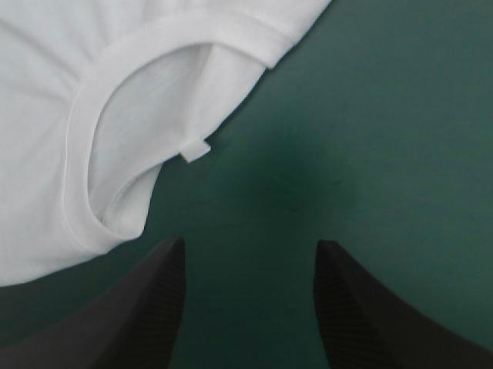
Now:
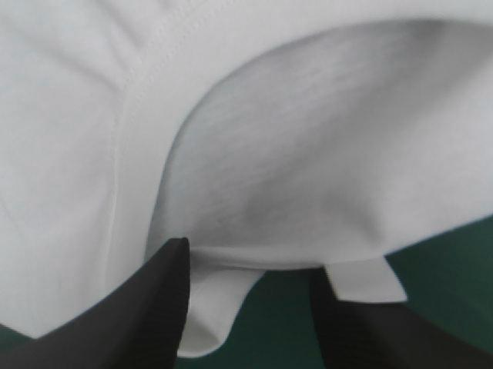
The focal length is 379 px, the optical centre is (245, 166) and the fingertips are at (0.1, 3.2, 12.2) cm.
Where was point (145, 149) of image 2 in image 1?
[81, 129]
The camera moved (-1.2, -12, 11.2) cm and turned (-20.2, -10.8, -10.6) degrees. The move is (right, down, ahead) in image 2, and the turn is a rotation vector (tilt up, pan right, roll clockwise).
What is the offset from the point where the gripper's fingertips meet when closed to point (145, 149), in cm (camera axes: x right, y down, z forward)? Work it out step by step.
In image 1: (81, 129)
Lens distortion: small
Without the rotation = (81, 129) rotated by (20.2, 10.8, 10.6) degrees = (170, -35)
Disparity in y = -35 - 149 = -184 px
Pixels from centre = -35 - 166 = -201 px
Depth = (focal length * move down - pixels from centre * move ahead) / disparity = (379 * (-12) - (-201) * 11.2) / (-184) = (-4548 - (-2251.2)) / (-184) = -2296.8 / (-184) = 12.5 cm
Right of the camera = (x - centre x) * depth / focal length = (145 - 245) * 12.5 / 379 = -3.3 cm
Down from the camera = (y - centre y) * depth / focal length = (149 - 166) * 12.5 / 379 = -0.6 cm
Offset = (right, down, depth) - fingertips = (-3.3, -0.6, 12.5) - (0.1, 3.2, 12.2) = (-3.4, -3.8, 0.3) cm
Is that point where the fingertips would close? no
